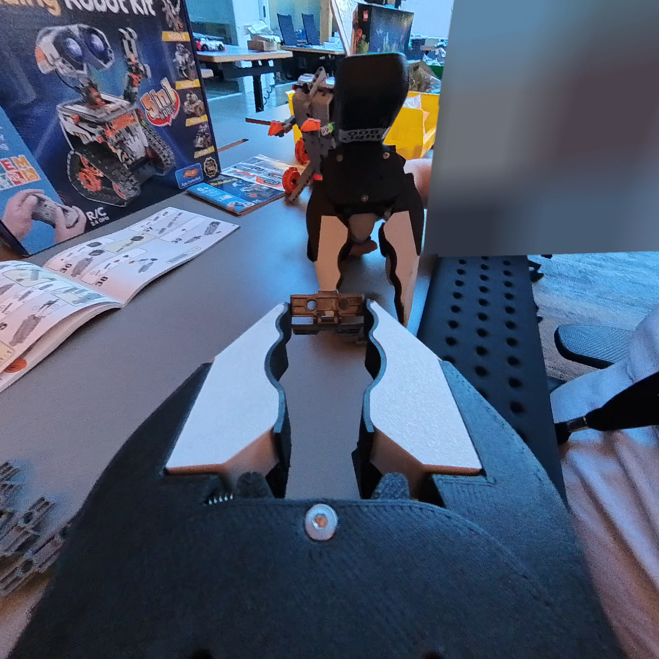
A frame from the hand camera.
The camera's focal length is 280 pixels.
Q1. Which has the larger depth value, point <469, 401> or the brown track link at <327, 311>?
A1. the brown track link at <327, 311>

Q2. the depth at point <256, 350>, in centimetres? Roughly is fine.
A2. 10 centimetres

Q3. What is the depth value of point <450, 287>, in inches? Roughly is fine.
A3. 11 inches

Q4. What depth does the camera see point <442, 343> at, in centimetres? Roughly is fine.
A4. 22 centimetres

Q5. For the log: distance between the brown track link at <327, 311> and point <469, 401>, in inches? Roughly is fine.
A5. 3 inches

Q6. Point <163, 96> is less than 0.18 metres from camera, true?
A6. no

